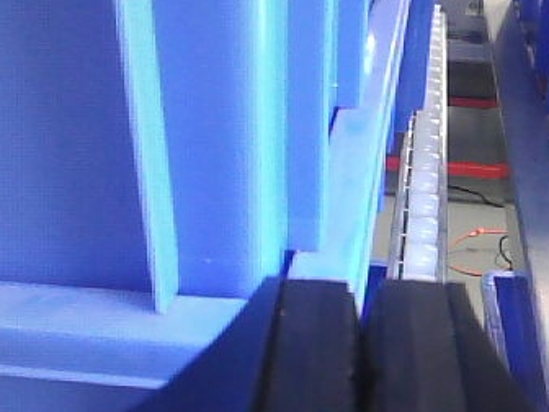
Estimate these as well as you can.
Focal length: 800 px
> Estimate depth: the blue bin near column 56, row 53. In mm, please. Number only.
176
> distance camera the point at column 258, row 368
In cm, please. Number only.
9.2
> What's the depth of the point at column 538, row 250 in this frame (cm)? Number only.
47.3
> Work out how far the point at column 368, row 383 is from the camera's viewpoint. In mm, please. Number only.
94
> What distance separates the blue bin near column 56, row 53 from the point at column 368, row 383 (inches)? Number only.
4.5
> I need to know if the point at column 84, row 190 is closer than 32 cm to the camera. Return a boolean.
true
